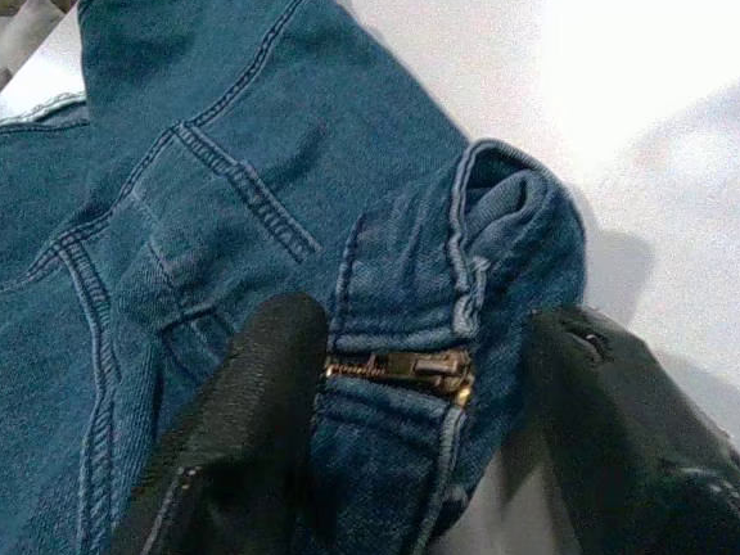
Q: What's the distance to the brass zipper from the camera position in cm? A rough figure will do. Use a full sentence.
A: Judging by eye, the brass zipper is 10 cm from the camera.
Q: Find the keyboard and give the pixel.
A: I'd need a view that shows the keyboard, and this one doesn't.
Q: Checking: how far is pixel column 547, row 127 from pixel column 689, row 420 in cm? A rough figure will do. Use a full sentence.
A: The 3D distance between pixel column 547, row 127 and pixel column 689, row 420 comes to 9 cm.
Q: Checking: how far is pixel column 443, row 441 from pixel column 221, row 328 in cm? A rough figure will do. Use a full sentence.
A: Pixel column 443, row 441 and pixel column 221, row 328 sit about 7 cm from each other.
